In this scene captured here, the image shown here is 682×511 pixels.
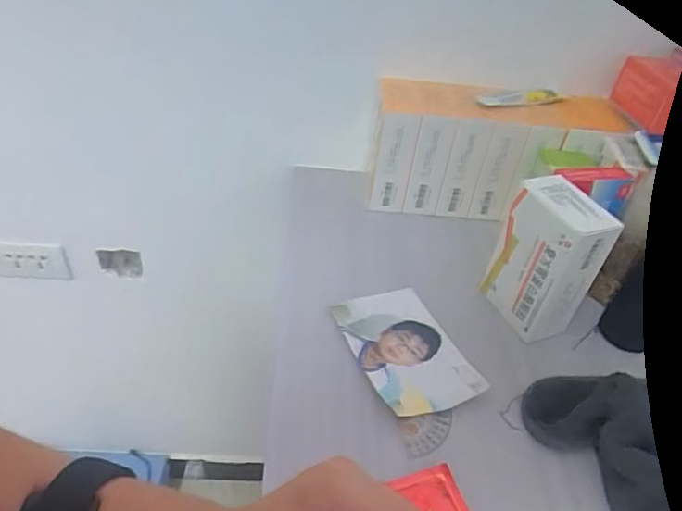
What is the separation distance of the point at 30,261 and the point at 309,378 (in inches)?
19.33

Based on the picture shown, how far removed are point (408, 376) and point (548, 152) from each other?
33.6 centimetres

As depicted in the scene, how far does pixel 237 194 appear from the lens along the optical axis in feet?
2.680

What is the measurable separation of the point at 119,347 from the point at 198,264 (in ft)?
0.723

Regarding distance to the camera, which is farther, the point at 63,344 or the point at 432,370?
the point at 63,344

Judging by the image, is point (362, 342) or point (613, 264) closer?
point (362, 342)

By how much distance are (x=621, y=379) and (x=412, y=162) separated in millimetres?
333

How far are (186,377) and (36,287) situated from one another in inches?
11.60

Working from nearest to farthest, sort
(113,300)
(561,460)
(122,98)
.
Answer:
1. (561,460)
2. (122,98)
3. (113,300)

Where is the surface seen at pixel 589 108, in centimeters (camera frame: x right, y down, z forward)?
(32.7, -19.3, 71.4)

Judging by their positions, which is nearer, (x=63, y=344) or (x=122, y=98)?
(x=122, y=98)

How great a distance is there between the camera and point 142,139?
78.5 centimetres

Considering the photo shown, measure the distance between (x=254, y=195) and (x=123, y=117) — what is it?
0.683 ft

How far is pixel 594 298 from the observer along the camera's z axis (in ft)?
2.067

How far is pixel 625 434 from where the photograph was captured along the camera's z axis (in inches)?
17.42

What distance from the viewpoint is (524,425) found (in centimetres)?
48.4

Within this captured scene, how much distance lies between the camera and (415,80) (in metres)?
0.701

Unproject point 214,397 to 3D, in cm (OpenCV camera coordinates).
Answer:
(-23.3, 26.2, 99.9)

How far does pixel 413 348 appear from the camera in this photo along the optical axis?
21.26 inches

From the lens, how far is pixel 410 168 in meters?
0.674

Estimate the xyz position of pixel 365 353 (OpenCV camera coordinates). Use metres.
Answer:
(0.024, 0.095, 0.525)

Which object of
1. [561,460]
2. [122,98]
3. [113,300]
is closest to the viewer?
[561,460]

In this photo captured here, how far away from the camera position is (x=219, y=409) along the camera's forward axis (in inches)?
39.48
